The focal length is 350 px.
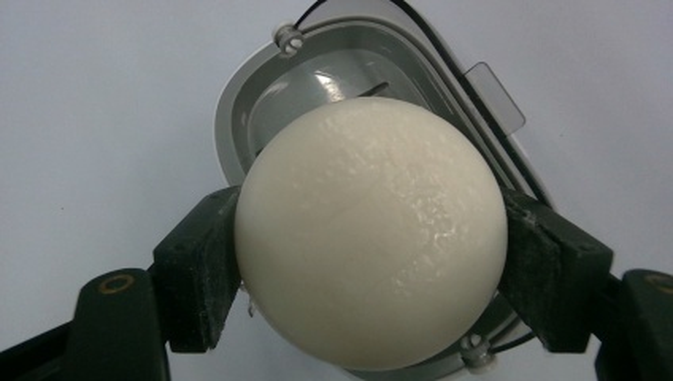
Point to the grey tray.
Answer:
(238,119)

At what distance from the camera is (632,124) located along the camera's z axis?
154mm

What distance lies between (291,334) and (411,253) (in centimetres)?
3.2

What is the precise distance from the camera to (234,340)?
0.158 m

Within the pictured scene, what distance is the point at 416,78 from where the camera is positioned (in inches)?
5.98

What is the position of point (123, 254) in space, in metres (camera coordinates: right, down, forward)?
(-0.106, 0.032, 0.171)

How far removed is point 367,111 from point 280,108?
0.275 feet

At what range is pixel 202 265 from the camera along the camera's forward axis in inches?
2.63

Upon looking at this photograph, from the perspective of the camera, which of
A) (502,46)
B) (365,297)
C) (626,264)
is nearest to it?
(365,297)

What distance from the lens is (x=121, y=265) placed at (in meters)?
0.170

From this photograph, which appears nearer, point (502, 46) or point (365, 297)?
point (365, 297)

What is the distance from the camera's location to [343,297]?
0.072 meters

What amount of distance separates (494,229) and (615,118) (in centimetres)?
12.7

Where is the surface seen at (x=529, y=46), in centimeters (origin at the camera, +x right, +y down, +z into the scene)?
(9.3, -6.9, 16.5)

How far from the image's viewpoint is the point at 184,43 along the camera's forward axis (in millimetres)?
186

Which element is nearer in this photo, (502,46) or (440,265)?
(440,265)

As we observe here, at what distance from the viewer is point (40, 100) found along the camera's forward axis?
19.0 centimetres
